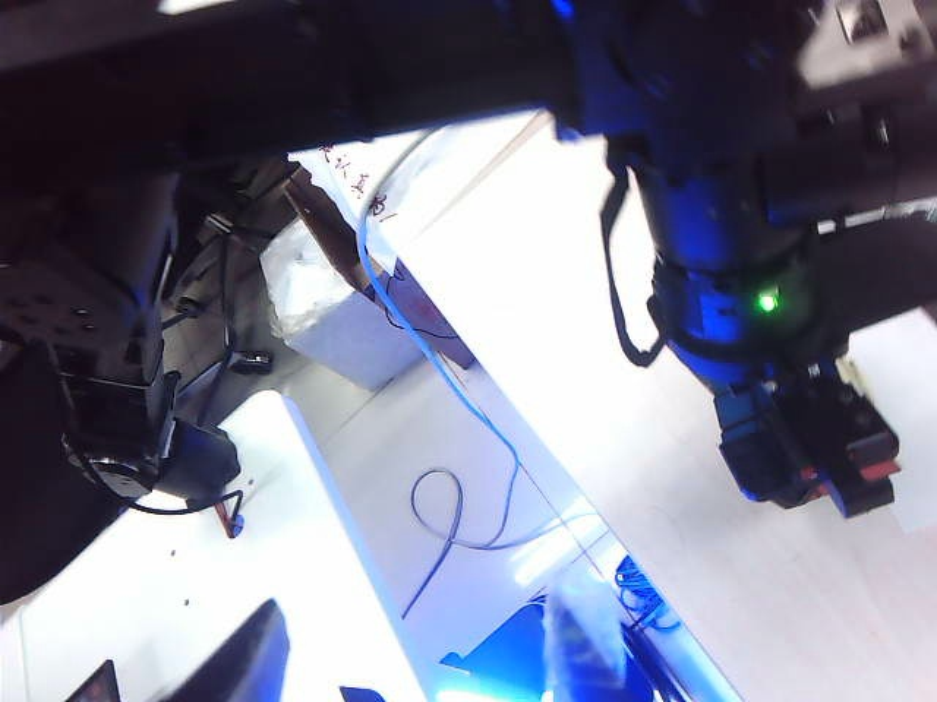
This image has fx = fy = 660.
Question: The cube seen at 880,470 — how far ahead of the fingertips along the approach axis? Report lengths in inches.
Answer: 4.7 inches

Question: What lateral offset do the fingertips have to make up to be aligned with the cube seen at 880,470? Report lengths in inches.
Answer: right 5.9 inches

